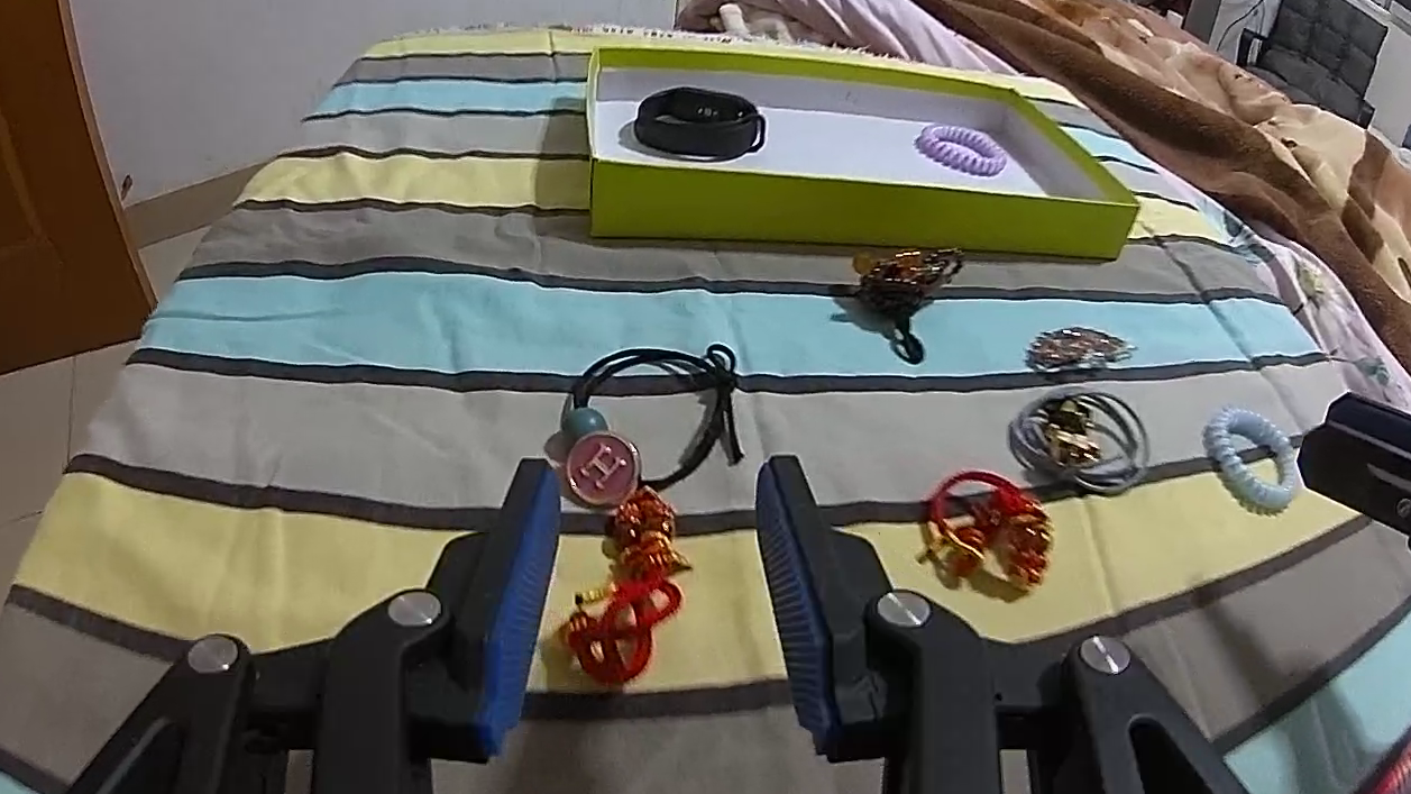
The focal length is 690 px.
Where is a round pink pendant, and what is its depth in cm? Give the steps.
Location: (598, 466)
Opposite edges: (601, 431), (601, 507)
Size in the image = 507 - 431 = 76 px
True size ≈ 2.1 cm
Distance from the camera = focal length * true size / size in the image = 690 * 2.1 / 76 = 19.1 cm
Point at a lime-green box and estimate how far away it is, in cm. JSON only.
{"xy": [830, 136], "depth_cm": 37.6}
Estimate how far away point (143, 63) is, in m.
0.924
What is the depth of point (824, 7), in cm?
70.6
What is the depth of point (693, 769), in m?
0.124
